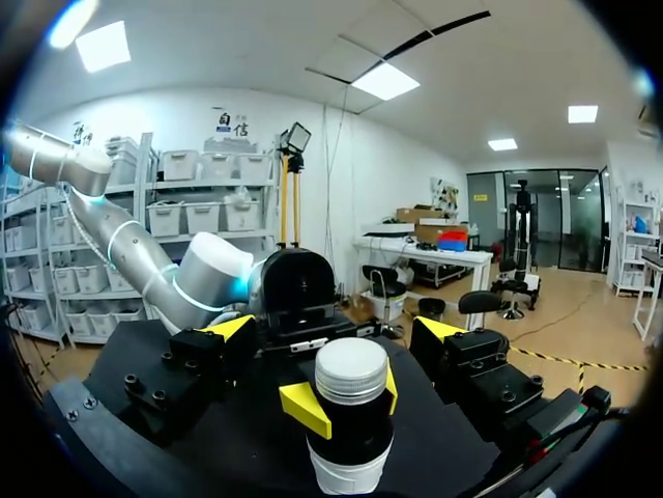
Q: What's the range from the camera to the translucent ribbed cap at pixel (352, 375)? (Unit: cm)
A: 9.4 cm
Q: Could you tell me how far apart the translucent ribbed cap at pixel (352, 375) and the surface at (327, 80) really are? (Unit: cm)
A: 254.4 cm
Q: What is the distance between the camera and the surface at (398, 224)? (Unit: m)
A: 2.141 m
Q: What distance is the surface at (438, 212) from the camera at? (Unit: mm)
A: 3052 mm
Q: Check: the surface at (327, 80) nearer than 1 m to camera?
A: No
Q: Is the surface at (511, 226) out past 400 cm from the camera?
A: No
